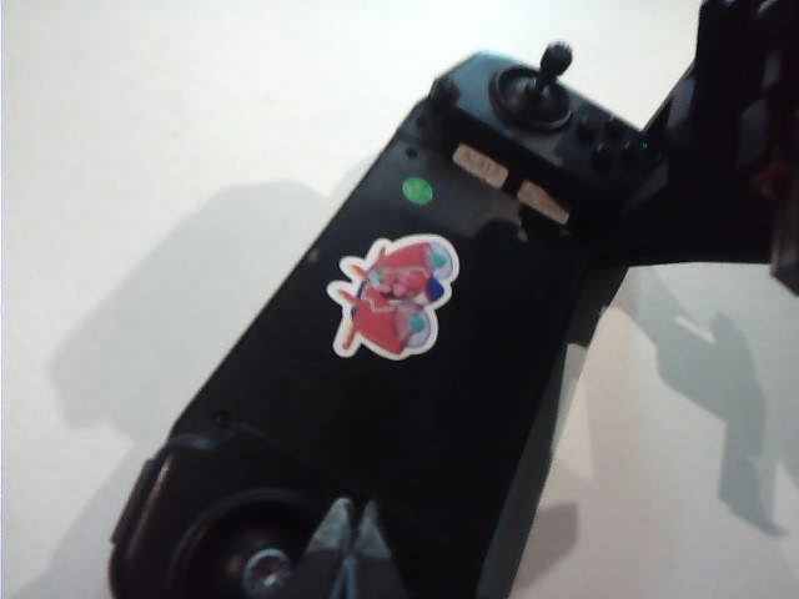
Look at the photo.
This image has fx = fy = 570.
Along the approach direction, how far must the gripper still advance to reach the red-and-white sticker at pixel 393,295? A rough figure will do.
0.08 metres

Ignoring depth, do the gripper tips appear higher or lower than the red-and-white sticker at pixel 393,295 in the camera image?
lower

